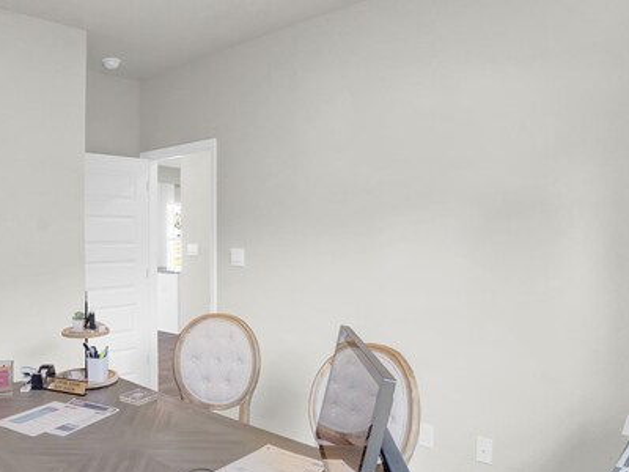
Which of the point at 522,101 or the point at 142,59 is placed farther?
the point at 142,59

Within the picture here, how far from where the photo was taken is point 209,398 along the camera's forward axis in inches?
98.1

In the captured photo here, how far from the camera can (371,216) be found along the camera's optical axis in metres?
3.14

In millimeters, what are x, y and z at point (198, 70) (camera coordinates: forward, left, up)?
(4080, 911, 1300)

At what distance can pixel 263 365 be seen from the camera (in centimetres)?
363

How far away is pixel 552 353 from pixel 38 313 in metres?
2.86

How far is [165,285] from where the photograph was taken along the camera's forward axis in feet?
23.9

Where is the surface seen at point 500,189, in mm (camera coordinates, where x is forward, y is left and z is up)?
(2719, -881, 224)

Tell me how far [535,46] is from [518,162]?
1.76ft

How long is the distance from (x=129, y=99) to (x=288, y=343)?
2.63 meters

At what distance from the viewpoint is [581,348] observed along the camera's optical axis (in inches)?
99.3

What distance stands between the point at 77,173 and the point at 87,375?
5.62ft

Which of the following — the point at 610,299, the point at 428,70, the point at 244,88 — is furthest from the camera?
the point at 244,88

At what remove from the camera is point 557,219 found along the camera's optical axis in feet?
8.46

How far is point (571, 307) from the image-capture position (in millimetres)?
2544

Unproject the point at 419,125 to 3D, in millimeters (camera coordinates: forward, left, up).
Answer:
(2978, -548, 599)

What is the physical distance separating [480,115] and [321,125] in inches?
38.3

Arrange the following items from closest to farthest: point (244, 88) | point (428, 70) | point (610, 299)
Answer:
point (610, 299)
point (428, 70)
point (244, 88)

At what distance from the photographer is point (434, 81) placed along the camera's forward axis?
292cm

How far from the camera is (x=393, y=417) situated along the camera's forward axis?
72.4 inches

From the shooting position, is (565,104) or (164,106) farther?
(164,106)

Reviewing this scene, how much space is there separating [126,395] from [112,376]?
0.23 m

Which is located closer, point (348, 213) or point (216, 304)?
point (348, 213)
